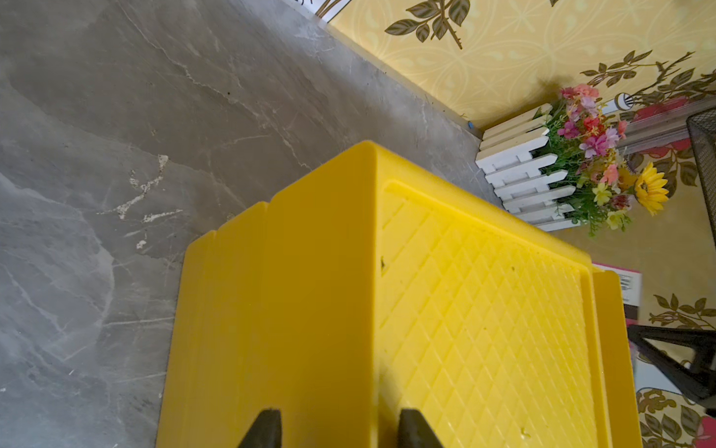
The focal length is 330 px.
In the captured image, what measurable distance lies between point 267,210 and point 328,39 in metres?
0.34

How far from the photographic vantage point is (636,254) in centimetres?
67.1

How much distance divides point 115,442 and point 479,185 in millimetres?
592

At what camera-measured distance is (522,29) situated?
0.46m

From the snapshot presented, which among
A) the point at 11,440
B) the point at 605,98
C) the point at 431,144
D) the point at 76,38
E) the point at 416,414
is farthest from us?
the point at 605,98

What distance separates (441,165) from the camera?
543 mm

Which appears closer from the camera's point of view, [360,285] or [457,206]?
[360,285]

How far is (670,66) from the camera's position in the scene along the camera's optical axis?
0.53 metres

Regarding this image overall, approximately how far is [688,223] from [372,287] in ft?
2.56

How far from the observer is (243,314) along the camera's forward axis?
0.14 m

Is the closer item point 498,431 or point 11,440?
point 498,431

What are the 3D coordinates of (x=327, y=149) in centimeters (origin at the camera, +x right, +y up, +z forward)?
(-3.7, 8.0, 38.5)

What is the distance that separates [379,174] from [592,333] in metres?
0.18

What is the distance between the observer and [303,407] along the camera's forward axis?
0.10 meters

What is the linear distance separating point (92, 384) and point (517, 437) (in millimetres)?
256

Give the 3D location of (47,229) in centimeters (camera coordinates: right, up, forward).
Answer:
(-21.0, -0.3, 20.5)

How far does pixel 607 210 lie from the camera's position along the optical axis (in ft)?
1.78

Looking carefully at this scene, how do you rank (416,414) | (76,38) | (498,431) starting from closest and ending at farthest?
1. (416,414)
2. (498,431)
3. (76,38)

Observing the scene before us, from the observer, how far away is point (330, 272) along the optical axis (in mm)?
103

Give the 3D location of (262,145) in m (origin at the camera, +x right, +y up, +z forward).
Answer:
(-0.097, 0.074, 0.329)

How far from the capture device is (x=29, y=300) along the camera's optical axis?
192 mm

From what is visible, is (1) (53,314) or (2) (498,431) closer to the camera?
(2) (498,431)

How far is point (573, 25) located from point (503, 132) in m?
0.18
